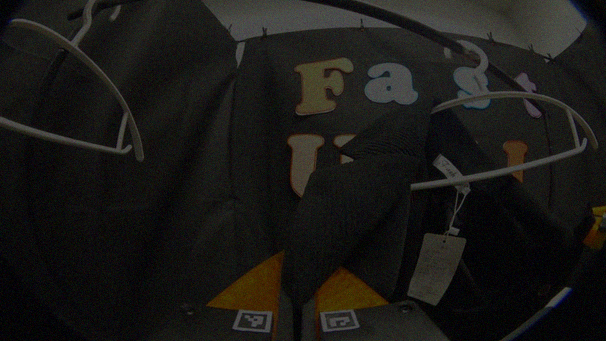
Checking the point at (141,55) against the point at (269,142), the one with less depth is the point at (141,55).
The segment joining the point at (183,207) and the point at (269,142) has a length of 52cm.
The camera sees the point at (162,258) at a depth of 62cm.
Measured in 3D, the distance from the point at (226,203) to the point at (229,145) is 33cm.
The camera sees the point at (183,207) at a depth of 77cm.
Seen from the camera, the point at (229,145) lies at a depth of 104cm.
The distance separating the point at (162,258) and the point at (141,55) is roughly 83cm.
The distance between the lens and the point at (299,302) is 8cm.
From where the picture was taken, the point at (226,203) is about 95cm away.
